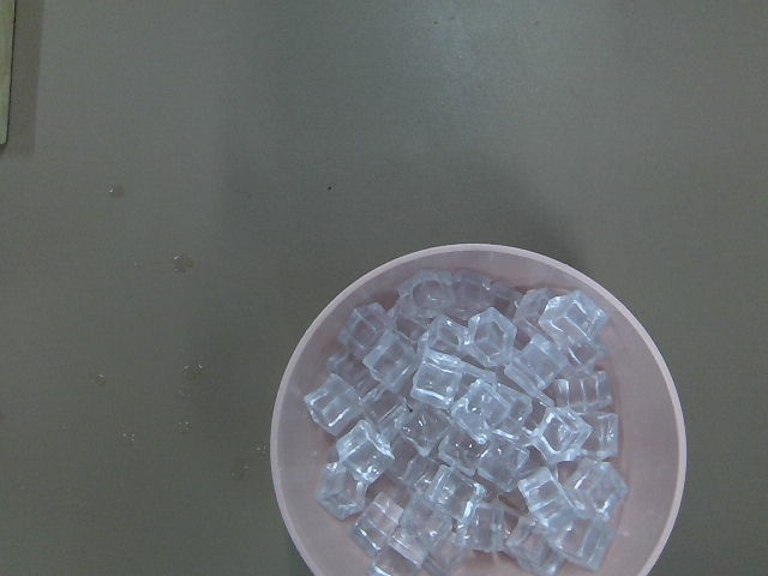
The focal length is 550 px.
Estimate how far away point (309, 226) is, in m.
0.372
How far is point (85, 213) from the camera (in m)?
0.382
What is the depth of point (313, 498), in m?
0.302
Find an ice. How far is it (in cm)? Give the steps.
Location: (334, 402)
Opposite edges: (315, 422), (351, 386)
Size in the image = √((351 − 315)² + (422 − 386)²) = 51 px
Physical size ≈ 2.7 cm
Depth = focal length × physical size / size in the image = 550 × 2.7 / 51 = 29.1 cm
